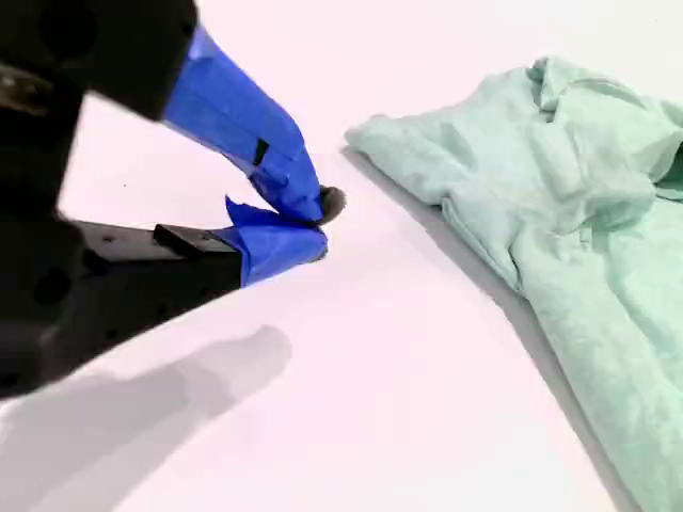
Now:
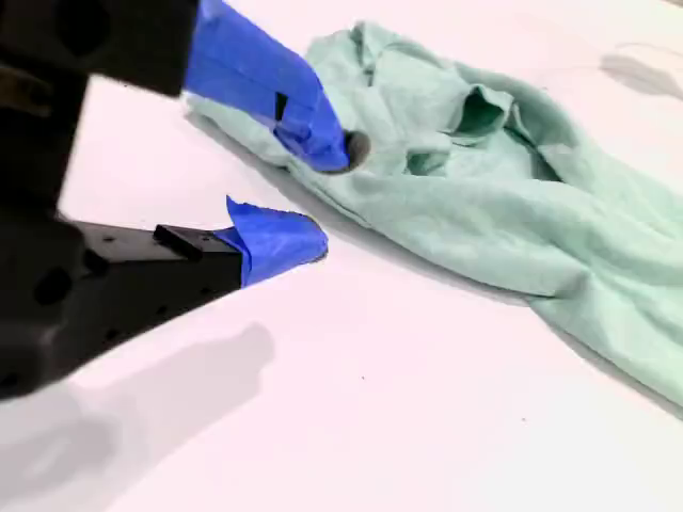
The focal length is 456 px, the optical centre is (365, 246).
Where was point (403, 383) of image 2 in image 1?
out of view
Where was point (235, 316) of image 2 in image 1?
[349, 390]
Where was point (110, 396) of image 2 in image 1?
[198, 473]
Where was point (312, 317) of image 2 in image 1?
[443, 408]
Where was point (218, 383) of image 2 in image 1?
[319, 482]
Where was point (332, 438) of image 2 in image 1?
out of view
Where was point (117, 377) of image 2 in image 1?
[210, 448]
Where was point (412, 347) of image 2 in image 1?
[586, 483]
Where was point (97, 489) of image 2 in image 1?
out of view
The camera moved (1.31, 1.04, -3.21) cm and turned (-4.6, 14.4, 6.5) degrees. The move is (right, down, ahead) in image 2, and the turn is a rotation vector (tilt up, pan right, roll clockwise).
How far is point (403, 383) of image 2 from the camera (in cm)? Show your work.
In image 1: out of view, so can't triangulate
Depth ≈ 15.5 cm
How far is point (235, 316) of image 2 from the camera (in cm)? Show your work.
In image 1: (349, 390)
Lens distortion: too large to triangulate
Depth ≈ 16.8 cm
